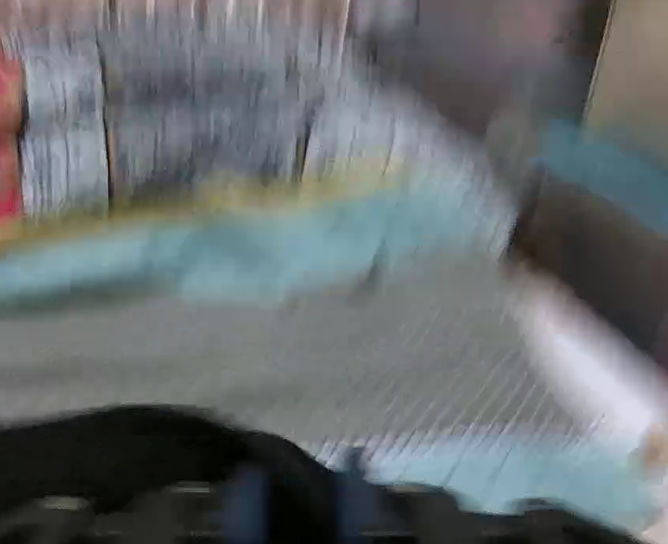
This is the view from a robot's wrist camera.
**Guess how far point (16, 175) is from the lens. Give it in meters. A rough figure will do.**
The distance between the camera and point (16, 175) comes out to 0.47 m.

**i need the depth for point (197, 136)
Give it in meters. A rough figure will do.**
The distance between the camera and point (197, 136) comes out to 0.56 m.

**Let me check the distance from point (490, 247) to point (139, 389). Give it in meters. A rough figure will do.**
Going straight from point (490, 247) to point (139, 389) covers 0.34 m.

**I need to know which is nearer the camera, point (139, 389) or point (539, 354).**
Looking at point (139, 389) and point (539, 354), what sits nearer the lens is point (139, 389).

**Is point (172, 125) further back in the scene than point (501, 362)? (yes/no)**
yes

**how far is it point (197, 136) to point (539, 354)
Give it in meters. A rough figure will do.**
As the crow flies, point (197, 136) to point (539, 354) is 0.38 m.

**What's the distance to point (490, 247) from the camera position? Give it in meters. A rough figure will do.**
Relative to the camera, point (490, 247) sits at a depth of 0.55 m.

